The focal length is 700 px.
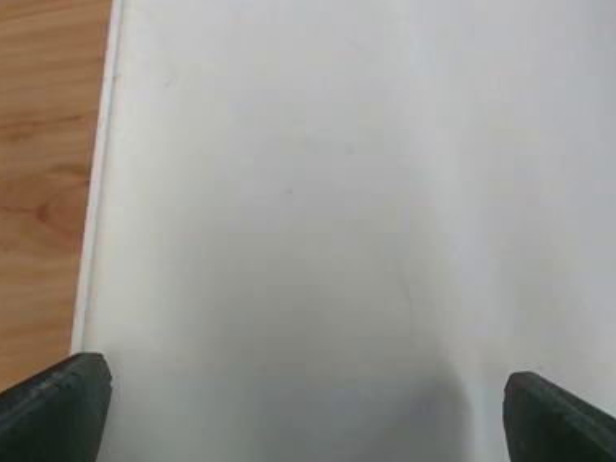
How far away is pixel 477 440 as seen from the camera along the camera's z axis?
163mm

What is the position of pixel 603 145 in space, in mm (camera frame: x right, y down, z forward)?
(82, -23, 197)

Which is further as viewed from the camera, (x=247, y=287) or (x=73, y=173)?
(x=73, y=173)

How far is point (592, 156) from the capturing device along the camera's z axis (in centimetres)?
19.5

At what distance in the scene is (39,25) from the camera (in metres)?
0.453

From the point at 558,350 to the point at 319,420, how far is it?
6.4 centimetres

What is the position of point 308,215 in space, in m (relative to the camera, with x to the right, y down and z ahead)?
(0.000, -0.004, 0.176)

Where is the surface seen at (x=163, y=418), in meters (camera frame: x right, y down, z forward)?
(-0.032, 0.042, 0.153)

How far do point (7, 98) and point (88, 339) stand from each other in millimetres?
322

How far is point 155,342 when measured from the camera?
0.521 feet

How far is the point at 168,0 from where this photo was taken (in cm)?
19.0

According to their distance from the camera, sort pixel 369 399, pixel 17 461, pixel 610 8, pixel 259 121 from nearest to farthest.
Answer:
pixel 17 461 → pixel 369 399 → pixel 259 121 → pixel 610 8

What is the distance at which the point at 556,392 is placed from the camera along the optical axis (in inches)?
4.87

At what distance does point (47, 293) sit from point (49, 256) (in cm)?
2.2

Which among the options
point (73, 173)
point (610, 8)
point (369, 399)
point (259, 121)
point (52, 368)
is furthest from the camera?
point (73, 173)

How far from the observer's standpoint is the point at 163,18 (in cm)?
18.8

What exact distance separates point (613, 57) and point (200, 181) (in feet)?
0.409

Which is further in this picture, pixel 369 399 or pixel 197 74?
pixel 197 74

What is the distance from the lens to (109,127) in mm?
176

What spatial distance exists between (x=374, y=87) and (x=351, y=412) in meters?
0.087

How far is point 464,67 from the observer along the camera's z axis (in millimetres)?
198

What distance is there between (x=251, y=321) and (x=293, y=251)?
2.0 centimetres

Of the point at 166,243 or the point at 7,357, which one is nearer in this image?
the point at 166,243
